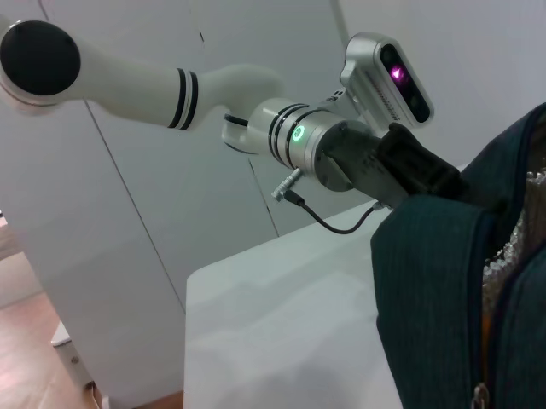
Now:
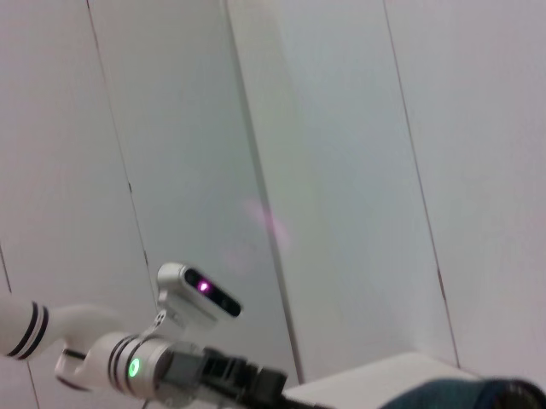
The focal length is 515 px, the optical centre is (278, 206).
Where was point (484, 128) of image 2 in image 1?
out of view
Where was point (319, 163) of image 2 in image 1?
out of view
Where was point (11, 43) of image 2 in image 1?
out of view
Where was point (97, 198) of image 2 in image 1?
[169, 44]
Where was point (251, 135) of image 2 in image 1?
out of view
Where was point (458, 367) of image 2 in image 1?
out of view
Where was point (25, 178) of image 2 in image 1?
[96, 32]
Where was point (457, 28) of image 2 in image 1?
out of view
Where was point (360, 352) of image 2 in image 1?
[459, 157]
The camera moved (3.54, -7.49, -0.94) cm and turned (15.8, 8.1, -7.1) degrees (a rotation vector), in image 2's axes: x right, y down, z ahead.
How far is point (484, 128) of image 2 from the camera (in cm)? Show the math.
Same point in image 1: out of view, so can't triangulate
Estimated depth ~ 59.6 cm
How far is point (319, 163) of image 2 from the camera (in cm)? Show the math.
Same point in image 1: out of view, so can't triangulate
Estimated depth ~ 105.1 cm
